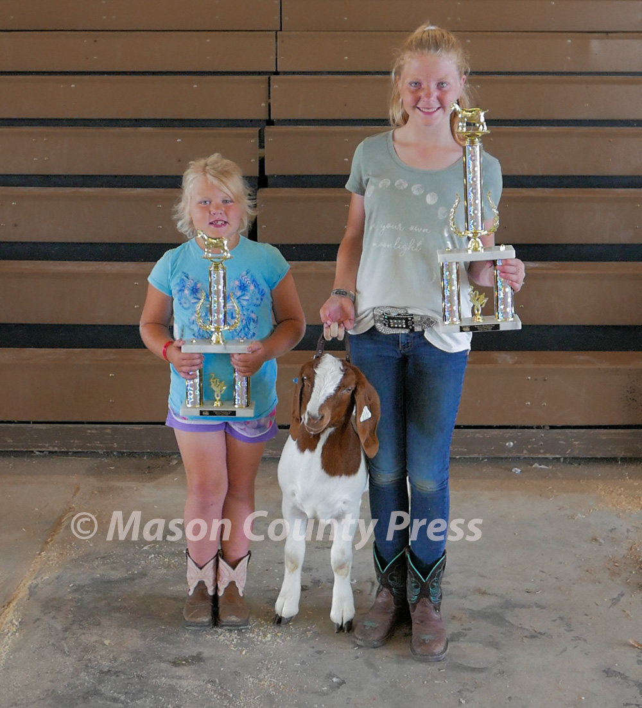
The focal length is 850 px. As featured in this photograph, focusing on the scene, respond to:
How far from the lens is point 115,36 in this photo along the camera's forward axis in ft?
17.0

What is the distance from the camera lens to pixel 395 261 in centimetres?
219

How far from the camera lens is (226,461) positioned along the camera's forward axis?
2463 mm

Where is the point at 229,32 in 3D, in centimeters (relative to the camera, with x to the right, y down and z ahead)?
(-56, -196, 519)

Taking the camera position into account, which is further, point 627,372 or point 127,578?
point 627,372

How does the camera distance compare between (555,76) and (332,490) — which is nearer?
(332,490)

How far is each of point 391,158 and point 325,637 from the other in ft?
4.39

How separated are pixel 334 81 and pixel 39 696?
3.75 m

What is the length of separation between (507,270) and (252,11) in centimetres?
376

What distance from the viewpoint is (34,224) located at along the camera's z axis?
4406mm

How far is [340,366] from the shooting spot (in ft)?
7.22

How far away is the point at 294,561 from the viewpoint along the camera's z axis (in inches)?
96.3

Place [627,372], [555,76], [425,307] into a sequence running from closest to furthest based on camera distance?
[425,307], [627,372], [555,76]

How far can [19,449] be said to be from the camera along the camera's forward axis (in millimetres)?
3867

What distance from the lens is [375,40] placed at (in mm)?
5070

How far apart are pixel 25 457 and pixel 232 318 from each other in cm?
193

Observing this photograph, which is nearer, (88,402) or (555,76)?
(88,402)

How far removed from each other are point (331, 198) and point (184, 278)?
210 centimetres

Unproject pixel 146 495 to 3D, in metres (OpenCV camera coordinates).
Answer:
(-0.70, 0.57, 3.41)

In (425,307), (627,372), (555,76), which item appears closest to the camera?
(425,307)

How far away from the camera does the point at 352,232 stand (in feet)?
7.68

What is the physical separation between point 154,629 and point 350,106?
10.9ft

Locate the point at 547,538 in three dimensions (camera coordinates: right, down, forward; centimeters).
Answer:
(82, 66, 305)
